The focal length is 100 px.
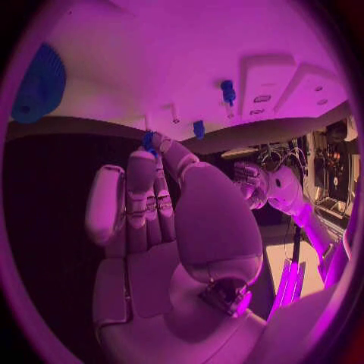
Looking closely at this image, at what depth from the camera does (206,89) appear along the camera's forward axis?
94 millimetres

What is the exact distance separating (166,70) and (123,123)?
0.302 feet

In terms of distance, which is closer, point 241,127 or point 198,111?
point 198,111

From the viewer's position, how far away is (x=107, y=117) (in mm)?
100

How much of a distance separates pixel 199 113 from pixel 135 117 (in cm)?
9.4

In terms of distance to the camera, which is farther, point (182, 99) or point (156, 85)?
point (182, 99)

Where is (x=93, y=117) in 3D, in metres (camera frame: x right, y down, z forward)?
(-0.101, -0.061, 0.086)

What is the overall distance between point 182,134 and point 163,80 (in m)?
0.154

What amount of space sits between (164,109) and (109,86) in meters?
0.072

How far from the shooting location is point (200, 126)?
173 mm

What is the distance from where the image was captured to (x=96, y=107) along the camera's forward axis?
0.252 feet

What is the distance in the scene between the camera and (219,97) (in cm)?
10.8

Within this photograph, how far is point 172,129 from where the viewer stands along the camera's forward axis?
0.619 ft

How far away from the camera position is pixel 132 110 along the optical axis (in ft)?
0.344

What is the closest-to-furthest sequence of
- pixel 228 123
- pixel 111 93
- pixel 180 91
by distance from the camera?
1. pixel 111 93
2. pixel 180 91
3. pixel 228 123

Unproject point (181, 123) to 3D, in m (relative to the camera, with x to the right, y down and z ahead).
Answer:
(0.005, -0.082, 0.170)

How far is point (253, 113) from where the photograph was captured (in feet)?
0.425
